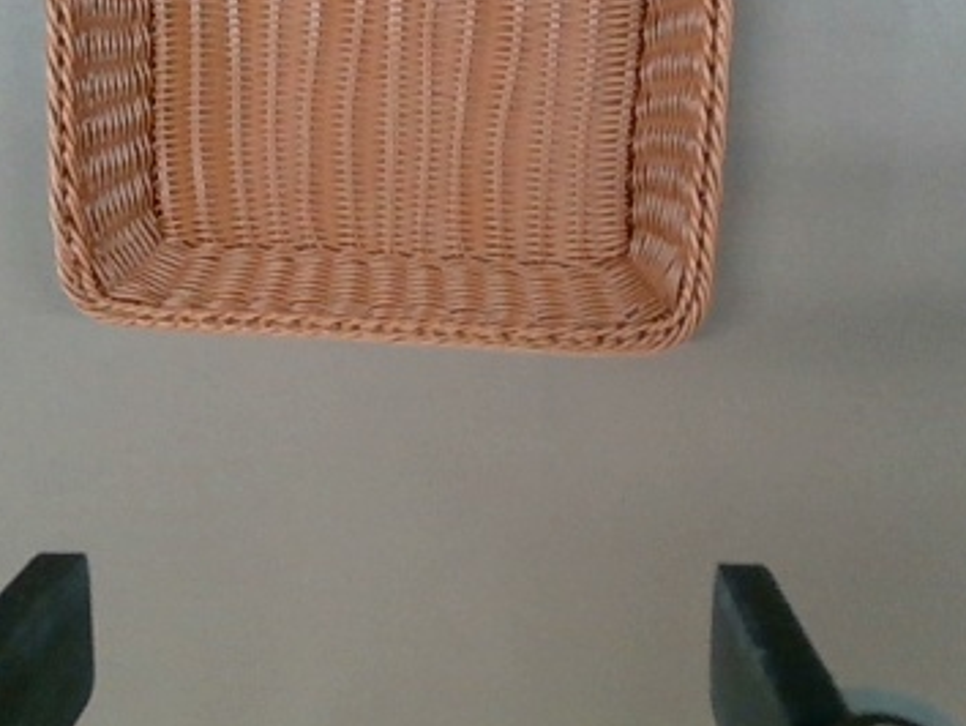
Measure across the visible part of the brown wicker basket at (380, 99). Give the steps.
True size ≈ 34.5 cm
Edges: (50, 84), (723, 115)
Size in the image = √((723 - 50)² + (115 - 84)²) = 674 px
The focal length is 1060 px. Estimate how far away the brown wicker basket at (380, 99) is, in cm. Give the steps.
Depth = focal length · true size / size in the image = 1060 · 34.5 / 674 = 54.3 cm
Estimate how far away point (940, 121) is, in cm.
59.4
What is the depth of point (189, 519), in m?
0.64
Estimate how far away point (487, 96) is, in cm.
59.7
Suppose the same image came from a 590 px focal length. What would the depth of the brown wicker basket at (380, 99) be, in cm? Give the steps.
Depth = focal length · true size / size in the image = 590 · 34.5 / 674 = 30.2 cm
